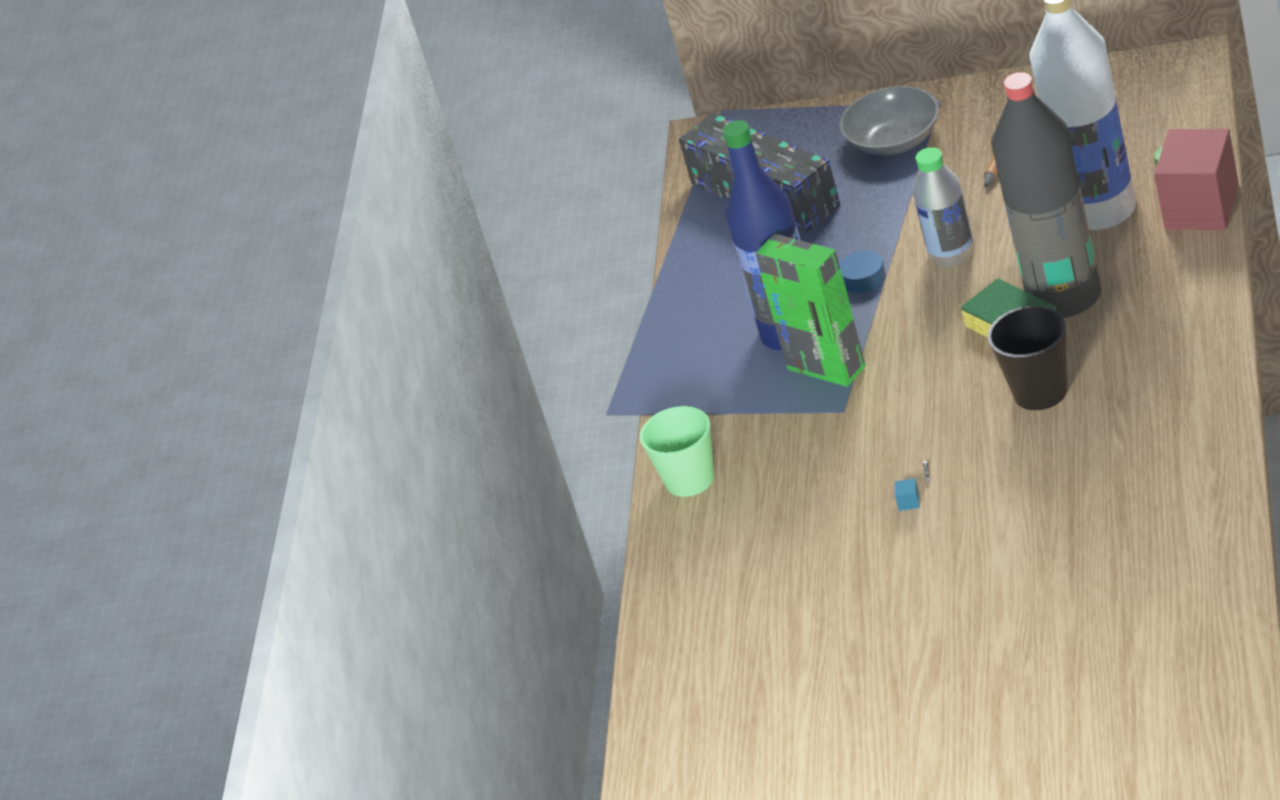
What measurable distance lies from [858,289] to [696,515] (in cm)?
39.9

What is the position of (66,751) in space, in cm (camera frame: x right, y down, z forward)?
(-82.5, 50.6, 550.0)

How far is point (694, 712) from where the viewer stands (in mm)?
4072

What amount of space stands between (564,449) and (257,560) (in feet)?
1.604

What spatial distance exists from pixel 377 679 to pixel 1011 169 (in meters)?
0.914

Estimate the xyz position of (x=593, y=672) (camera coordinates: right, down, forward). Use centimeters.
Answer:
(-6.5, 38.1, 534.8)

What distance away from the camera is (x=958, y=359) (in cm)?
441.1

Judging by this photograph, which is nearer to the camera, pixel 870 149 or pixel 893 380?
pixel 893 380

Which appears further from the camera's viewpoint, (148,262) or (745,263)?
(148,262)

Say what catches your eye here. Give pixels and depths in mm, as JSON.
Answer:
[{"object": "cube", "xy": [907, 494], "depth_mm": 4221}, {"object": "bottle", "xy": [1044, 201], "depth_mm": 4315}]

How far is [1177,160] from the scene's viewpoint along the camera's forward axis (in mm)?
4458

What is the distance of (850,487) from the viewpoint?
428.7 cm

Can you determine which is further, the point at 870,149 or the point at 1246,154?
the point at 1246,154

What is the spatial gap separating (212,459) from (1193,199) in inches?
78.80

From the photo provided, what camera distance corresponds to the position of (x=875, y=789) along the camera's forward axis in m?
3.923

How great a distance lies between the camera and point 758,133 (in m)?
4.714

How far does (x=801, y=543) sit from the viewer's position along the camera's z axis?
4.235 meters

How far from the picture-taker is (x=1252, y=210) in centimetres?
520.0
